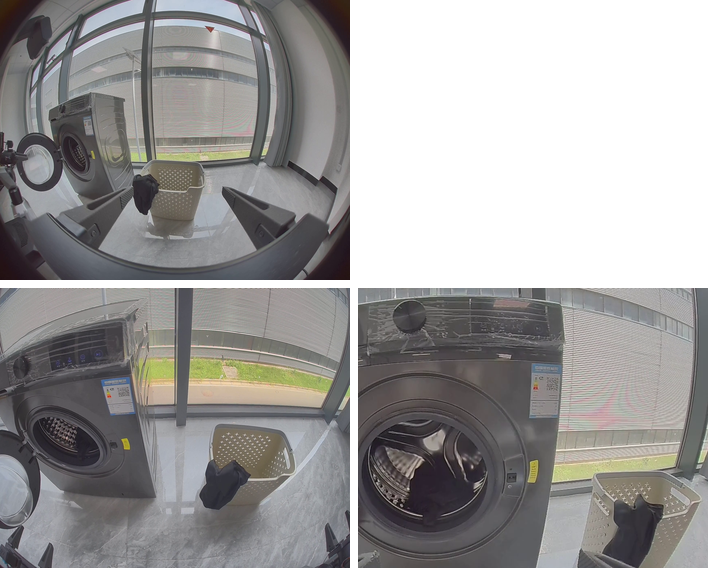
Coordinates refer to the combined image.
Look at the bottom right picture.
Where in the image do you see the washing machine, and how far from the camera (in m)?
(451, 381), 0.370 m

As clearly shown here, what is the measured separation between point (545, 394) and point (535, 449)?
11.9 cm

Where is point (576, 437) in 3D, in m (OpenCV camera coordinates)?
(0.259, 0.053, 1.292)

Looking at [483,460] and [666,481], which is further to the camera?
[666,481]

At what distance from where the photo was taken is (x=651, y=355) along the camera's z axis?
1.349 meters

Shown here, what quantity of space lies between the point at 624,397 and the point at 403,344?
4.243 feet

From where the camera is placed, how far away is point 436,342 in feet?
1.100

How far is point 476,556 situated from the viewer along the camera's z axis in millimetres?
482

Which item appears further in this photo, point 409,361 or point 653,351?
point 653,351

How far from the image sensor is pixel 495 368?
391mm

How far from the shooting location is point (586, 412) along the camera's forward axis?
4.120 feet

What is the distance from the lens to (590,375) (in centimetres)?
120.5

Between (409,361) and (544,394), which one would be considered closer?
(409,361)

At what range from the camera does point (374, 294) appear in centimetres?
73.6

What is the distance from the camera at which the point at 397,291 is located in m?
0.770

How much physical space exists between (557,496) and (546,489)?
32.46 inches

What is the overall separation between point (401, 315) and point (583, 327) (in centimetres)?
102.3

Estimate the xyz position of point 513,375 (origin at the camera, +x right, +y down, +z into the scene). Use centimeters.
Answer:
(-3.6, -10.1, 40.7)
